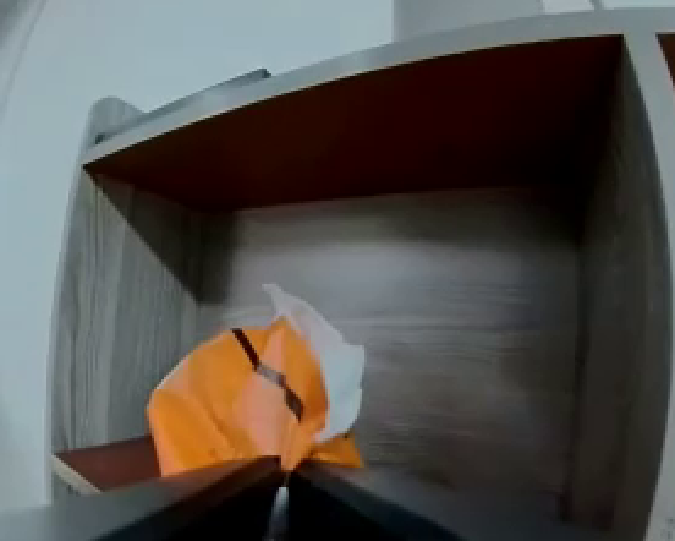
Comparing how far the spot at pixel [358, 30] and the spot at pixel [519, 317] are from the camera, the farther is the spot at pixel [358, 30].
The spot at pixel [302, 250] appears at a camera distance of two hundred eighty-seven millimetres.
Measured from the camera, the farther of the spot at pixel [140, 380] and the spot at pixel [72, 466] is the spot at pixel [140, 380].
